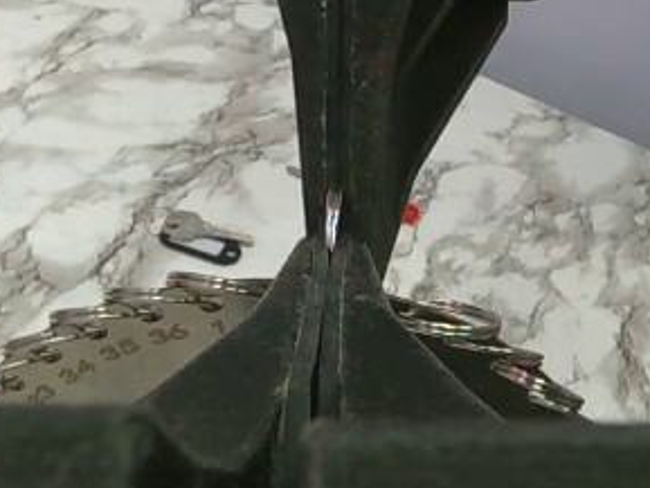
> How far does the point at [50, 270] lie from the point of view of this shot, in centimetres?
around 47.5 centimetres
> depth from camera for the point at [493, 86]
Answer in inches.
around 29.1 inches
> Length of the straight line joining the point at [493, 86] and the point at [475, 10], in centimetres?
around 56.7 centimetres
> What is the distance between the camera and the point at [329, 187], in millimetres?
around 157 millimetres
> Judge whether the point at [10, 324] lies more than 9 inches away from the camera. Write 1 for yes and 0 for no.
1
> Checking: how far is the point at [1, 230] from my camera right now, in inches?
around 19.3 inches
